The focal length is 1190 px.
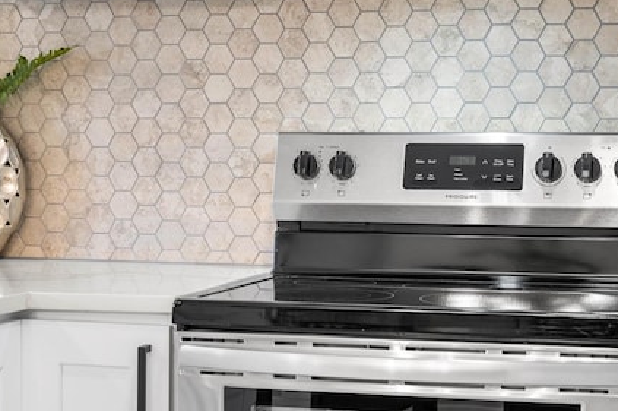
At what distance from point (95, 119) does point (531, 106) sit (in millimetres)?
909

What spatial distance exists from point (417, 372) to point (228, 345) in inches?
11.6

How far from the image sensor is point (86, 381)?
1.94 m

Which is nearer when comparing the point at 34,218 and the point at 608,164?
the point at 608,164

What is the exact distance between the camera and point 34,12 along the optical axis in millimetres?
2535

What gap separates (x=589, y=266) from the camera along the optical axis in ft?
7.19

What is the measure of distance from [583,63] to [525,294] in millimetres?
543

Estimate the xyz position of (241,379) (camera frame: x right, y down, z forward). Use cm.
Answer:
(-10, 26, 181)

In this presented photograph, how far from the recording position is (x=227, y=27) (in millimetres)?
2435

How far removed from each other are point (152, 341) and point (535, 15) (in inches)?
39.1

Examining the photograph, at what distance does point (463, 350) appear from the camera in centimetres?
173

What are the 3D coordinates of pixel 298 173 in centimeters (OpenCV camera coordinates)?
(-2, -6, 230)

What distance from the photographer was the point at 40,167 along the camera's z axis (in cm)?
256

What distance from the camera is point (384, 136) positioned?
7.53 ft

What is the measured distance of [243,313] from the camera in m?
1.81

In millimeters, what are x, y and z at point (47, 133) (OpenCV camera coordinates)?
(-563, -154, 2549)

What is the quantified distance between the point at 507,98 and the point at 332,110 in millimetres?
348

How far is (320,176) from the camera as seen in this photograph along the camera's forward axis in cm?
229

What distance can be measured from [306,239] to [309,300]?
480 mm
